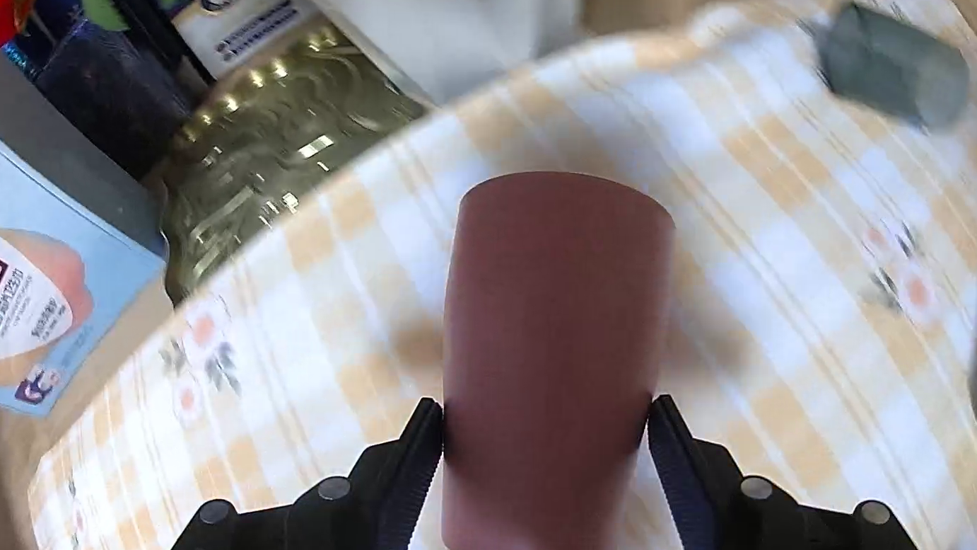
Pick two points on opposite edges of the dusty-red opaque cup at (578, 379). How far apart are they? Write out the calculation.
Real span ≈ 5.5 cm
Edge pixels: (444, 360), (653, 390)
Span in the image = √((653 − 444)² + (390 − 360)²) = 211 px
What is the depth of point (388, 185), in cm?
19.8
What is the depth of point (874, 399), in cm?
15.2
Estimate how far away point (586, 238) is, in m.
0.097
